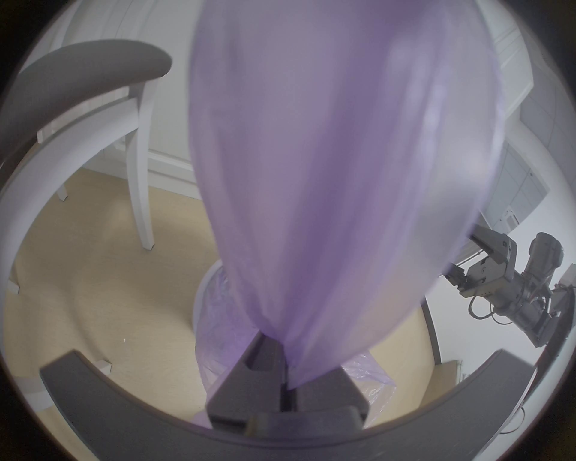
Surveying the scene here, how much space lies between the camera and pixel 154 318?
268 millimetres

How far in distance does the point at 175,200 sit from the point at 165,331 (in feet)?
1.317

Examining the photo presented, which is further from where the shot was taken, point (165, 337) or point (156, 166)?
point (156, 166)

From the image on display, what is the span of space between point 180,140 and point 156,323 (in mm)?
457

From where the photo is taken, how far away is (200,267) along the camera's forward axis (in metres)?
0.408

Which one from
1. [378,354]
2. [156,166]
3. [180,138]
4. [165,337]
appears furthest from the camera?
[378,354]

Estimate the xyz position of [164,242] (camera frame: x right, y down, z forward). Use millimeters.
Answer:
(-354, 31, 376)

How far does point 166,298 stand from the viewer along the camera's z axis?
1.017 feet

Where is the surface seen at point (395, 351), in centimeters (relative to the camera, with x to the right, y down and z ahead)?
(54.7, 60.8, 56.2)

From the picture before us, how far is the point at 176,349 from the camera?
0.858ft

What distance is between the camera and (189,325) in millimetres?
312

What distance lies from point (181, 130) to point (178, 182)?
18.3cm

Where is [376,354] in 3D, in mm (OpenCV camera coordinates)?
(453, 631, 594)

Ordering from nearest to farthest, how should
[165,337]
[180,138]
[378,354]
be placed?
[165,337] < [180,138] < [378,354]

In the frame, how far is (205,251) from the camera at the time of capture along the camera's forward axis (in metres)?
0.443

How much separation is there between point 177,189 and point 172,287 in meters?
0.323

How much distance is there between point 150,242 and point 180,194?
0.225 meters

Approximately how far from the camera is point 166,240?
0.382m

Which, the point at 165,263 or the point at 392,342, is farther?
the point at 392,342

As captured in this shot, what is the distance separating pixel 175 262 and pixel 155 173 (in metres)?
0.284

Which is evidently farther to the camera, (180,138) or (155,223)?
(155,223)

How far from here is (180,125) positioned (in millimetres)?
286

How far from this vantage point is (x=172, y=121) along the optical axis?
0.889ft
